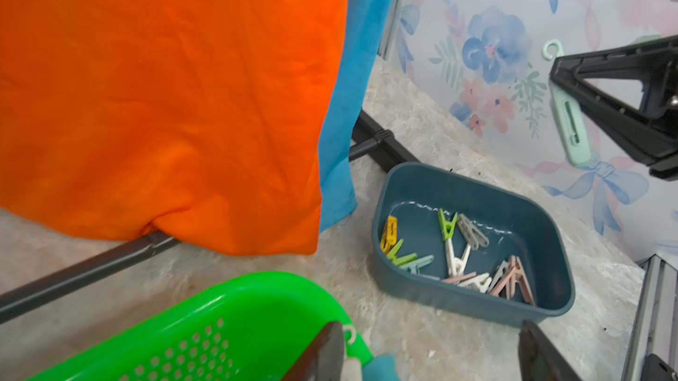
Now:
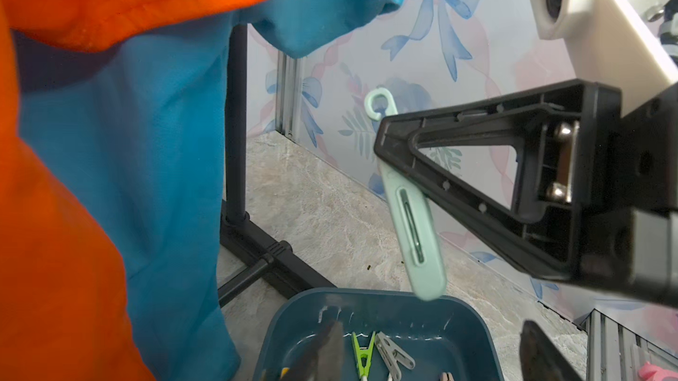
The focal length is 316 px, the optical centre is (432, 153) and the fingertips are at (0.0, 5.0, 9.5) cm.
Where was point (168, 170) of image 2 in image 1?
[366, 9]
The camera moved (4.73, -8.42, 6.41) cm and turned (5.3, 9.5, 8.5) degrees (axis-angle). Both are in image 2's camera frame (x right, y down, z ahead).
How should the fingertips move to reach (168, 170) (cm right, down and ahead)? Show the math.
Same point in image 1: (366, 9)
Lens distortion: small
With the camera's turn undone = (366, 9) rotated by (-5.3, -9.5, -8.5) degrees = (293, 51)
Disparity in x = 293 − 168 = 125 px
Pixels from centre = 293 − 432 = -139 px
Depth = (focal length × move right − pixels from centre × move ahead) / disparity = (316 × 4.73 − (-139) × 6.41) / 125 = (1494.68 − (-890.99)) / 125 = 2385.67 / 125 = 19.1 cm
Right of the camera = (x − centre x) × depth / focal length = (168 − 432) × 19.1 / 316 = -16.0 cm
Down from the camera = (y − centre y) × depth / focal length = (170 − 153) × 19.1 / 316 = 1.0 cm
Offset = (right, down, depth) − fingertips = (-16.0, 1.0, 19.1) − (0.0, 5.0, 9.5) = (-16.0, -4.0, 9.6) cm
Between the fingers? no
